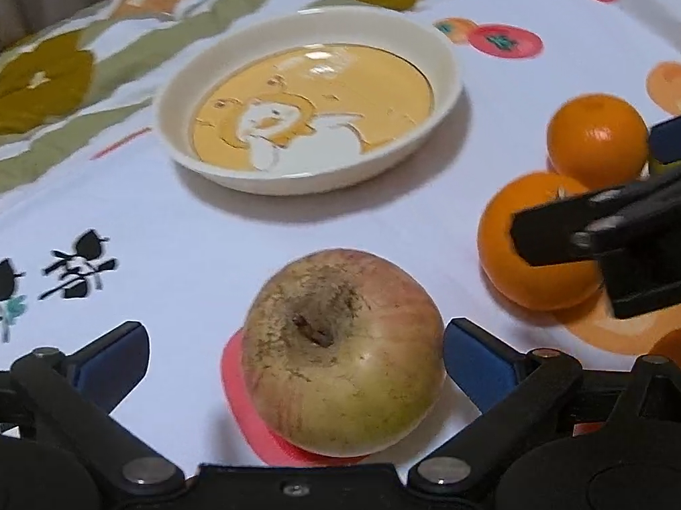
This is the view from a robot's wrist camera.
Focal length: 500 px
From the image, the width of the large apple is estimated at 65 mm.
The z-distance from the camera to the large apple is 149 mm.
